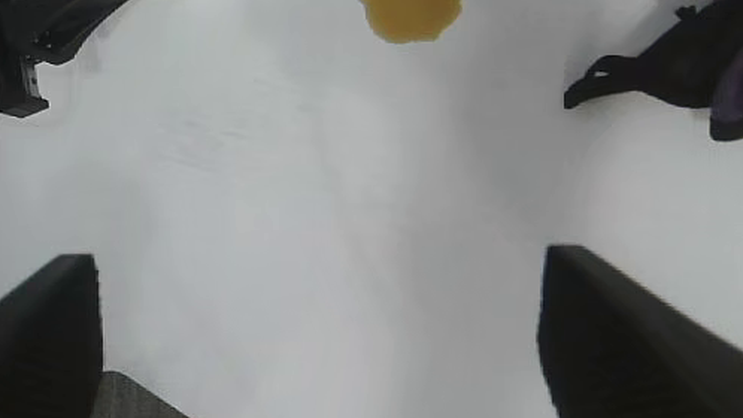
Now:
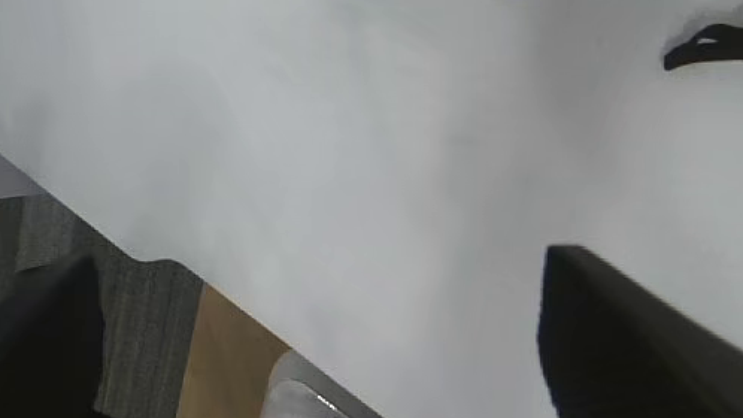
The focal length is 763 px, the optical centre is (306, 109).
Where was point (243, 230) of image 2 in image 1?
[180, 327]
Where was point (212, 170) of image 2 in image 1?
[142, 267]
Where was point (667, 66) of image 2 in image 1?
[567, 104]
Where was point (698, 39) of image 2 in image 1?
[593, 73]
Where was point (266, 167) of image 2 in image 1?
[194, 257]
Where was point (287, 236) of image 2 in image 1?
[223, 329]
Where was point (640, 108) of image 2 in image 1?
[550, 150]
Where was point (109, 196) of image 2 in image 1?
hidden
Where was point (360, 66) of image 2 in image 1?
[273, 139]
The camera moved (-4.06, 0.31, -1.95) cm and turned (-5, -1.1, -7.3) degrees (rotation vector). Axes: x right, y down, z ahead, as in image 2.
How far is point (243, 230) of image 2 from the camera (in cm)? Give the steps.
In image 1: (180, 327)
Lens distortion: small
Without the rotation = (180, 327) rotated by (5, 1.1, 7.3) degrees = (175, 240)
Parallax in x = 175 - 243 = -68 px
Pixels from centre = 175 - 306 = -131 px
Depth = (focal length * move right - pixels from centre * move ahead) / parallax = (763 * (-4.06) - (-131) * (-1.95)) / (-68) = (-3097.78 - 255.45) / (-68) = -3353.23 / (-68) = 49.3 cm
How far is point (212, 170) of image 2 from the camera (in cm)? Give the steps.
In image 1: (142, 267)
Lens distortion: small
Without the rotation = (142, 267) rotated by (5, 1.1, 7.3) degrees = (145, 178)
Parallax in x = 145 - 212 = -67 px
Pixels from centre = 145 - 306 = -161 px
Depth = (focal length * move right - pixels from centre * move ahead) / parallax = (763 * (-4.06) - (-161) * (-1.95)) / (-67) = (-3097.78 - 313.95) / (-67) = -3411.73 / (-67) = 50.9 cm
